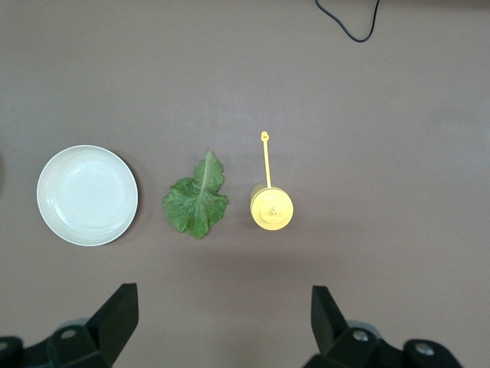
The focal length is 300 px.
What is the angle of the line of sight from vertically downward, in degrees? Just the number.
4

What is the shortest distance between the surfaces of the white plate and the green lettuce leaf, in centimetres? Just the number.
4.7

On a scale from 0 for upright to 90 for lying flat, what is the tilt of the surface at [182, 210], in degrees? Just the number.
80

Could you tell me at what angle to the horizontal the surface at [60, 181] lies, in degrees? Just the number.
16

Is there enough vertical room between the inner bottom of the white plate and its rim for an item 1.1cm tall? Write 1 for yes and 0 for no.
1

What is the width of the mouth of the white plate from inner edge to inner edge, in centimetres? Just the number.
18.5

